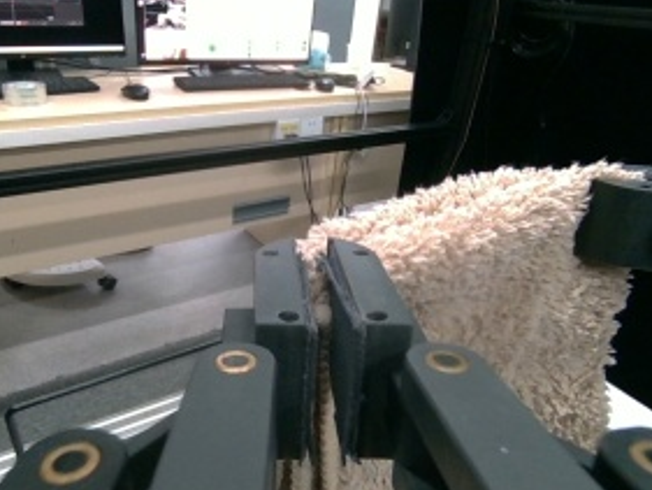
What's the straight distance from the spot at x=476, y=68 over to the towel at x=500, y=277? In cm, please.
140.4 centimeters
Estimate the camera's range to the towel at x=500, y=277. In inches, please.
5.4 inches
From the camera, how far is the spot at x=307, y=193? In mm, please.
1738 millimeters
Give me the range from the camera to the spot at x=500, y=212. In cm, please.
14.1 centimeters
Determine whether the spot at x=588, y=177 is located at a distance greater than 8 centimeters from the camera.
Yes
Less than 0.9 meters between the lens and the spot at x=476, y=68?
No
